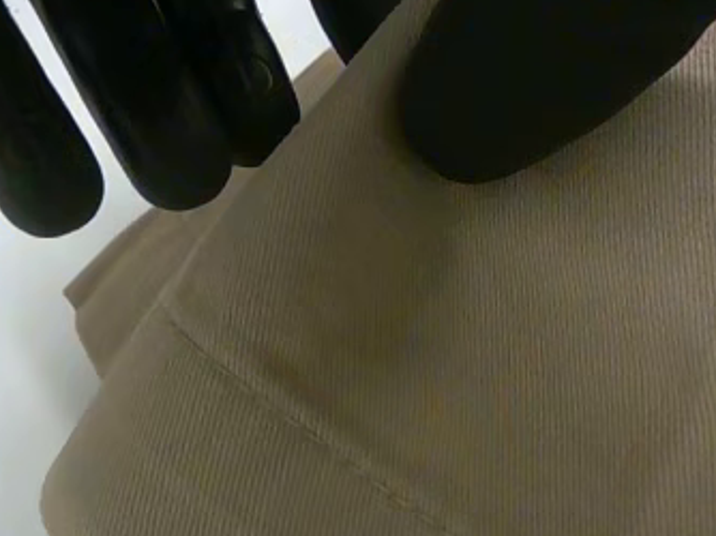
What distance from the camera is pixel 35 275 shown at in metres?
0.23

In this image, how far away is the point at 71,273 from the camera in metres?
0.23

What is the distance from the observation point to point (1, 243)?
0.24m

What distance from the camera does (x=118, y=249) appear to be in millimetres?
221
